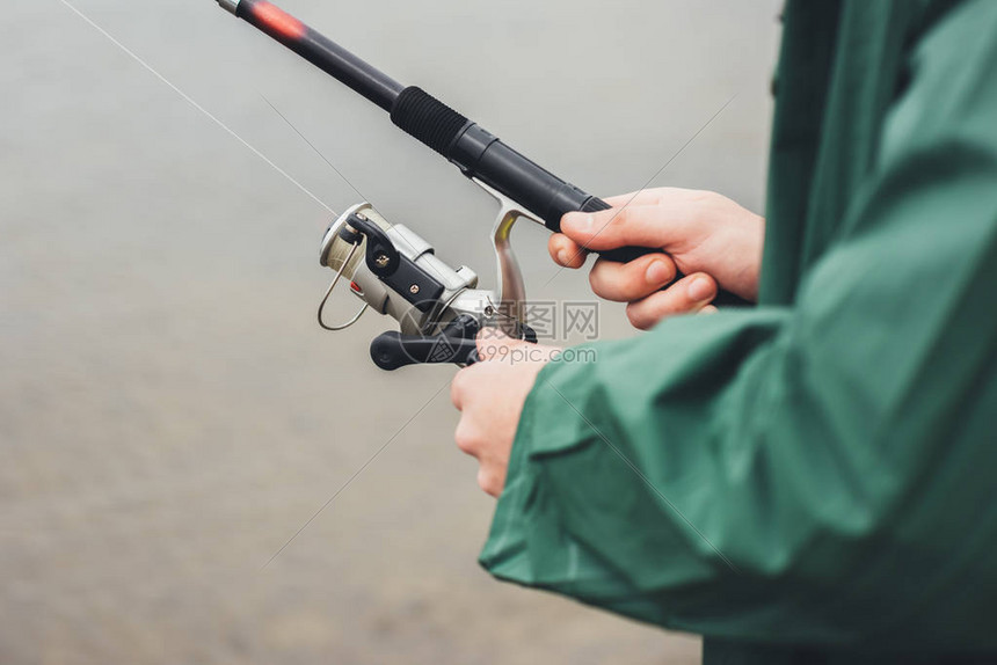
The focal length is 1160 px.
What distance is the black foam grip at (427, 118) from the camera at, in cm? 59.1
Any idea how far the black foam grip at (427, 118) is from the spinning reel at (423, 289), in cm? 8.7
